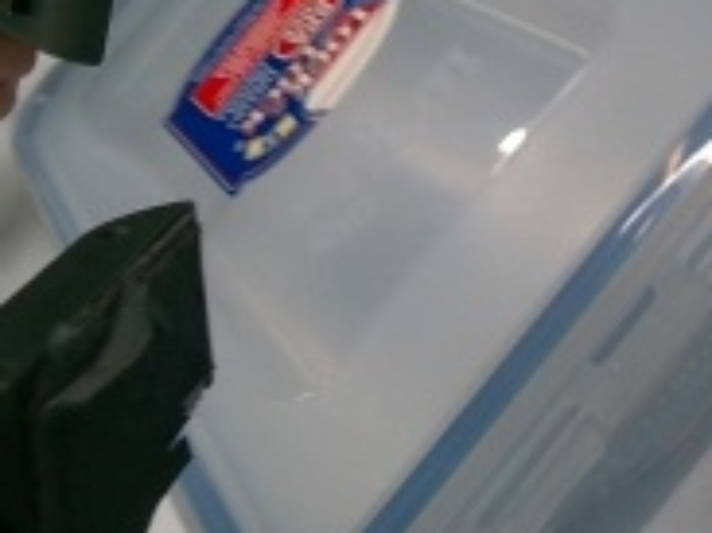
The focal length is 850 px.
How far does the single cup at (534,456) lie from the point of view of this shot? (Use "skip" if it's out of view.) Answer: skip
